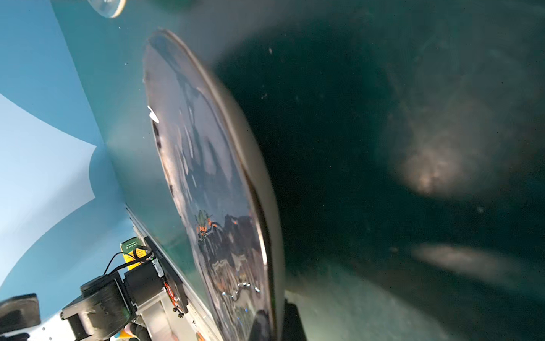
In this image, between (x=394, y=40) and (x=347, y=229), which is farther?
(x=347, y=229)

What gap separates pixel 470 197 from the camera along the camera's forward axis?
0.062 metres

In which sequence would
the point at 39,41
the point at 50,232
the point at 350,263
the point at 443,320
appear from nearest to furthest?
the point at 443,320 → the point at 350,263 → the point at 39,41 → the point at 50,232

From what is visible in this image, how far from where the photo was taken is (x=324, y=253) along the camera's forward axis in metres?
0.111

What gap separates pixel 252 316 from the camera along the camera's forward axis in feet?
0.362

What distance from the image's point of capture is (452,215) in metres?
0.066

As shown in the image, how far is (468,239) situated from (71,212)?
81.4 cm

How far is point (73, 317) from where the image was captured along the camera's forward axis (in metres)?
0.392

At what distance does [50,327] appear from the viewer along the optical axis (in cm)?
40.5

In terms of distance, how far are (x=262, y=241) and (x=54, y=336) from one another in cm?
52.9

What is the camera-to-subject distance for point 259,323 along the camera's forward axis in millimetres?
82

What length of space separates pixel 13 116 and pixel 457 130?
2.592 feet

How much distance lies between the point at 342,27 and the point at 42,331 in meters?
0.586

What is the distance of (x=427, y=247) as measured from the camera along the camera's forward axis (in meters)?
0.074

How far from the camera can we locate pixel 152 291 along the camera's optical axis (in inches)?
17.99

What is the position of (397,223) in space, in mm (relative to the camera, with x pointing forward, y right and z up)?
(79, 38, -15)

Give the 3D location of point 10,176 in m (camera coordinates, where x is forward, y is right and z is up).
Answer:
(0.566, -0.590, -0.014)

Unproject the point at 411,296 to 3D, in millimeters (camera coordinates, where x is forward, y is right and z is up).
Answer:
(85, 45, -38)

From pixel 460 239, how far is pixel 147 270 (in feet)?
1.665

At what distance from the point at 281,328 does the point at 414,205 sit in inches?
2.06

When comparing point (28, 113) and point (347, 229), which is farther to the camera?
point (28, 113)

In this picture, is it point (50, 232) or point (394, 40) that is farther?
point (50, 232)

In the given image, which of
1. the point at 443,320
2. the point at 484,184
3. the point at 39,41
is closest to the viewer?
the point at 484,184
